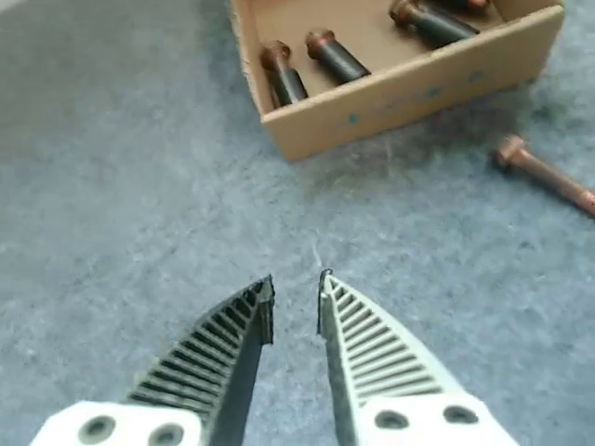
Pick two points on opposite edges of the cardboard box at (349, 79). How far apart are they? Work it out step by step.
Physical size ~ 15.5 cm
Endpoints: (247, 79), (525, 79)
Size in the image = 525 - 247 = 278 px
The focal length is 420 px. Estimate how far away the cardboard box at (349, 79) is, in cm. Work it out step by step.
Distance from the camera = focal length * physical size / size in the image = 420 * 15.5 / 278 = 23.4 cm
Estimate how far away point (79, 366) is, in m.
0.26
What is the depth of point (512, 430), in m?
0.19
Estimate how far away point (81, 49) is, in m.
0.35
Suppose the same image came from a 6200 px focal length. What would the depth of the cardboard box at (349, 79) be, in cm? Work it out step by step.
Distance from the camera = focal length * physical size / size in the image = 6200 * 15.5 / 278 = 345.7 cm
